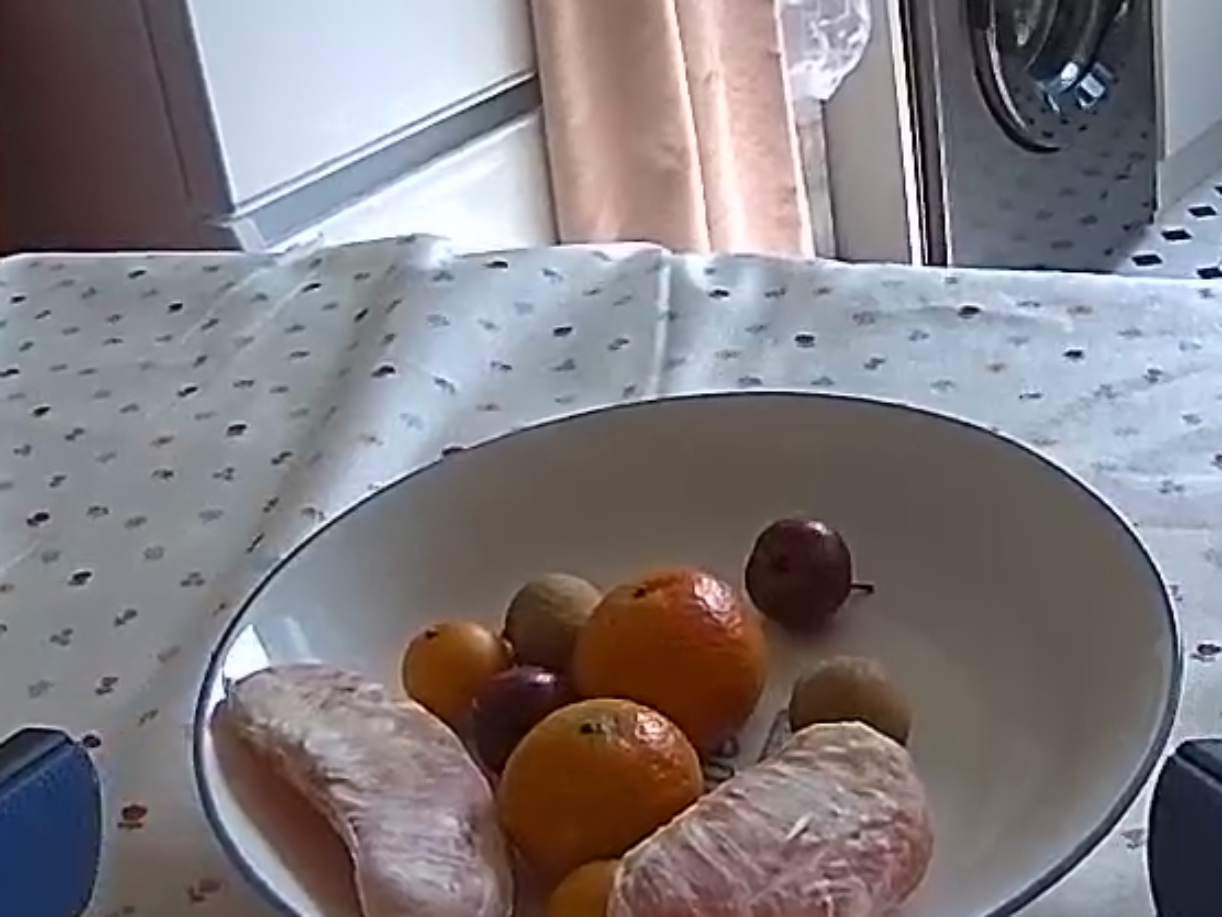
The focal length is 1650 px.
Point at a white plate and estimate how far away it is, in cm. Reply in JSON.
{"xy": [1014, 612], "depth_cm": 35.9}
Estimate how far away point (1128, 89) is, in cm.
210.9
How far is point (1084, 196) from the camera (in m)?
2.085
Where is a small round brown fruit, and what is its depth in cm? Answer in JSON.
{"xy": [845, 691], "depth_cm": 33.4}
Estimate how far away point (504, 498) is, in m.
0.416
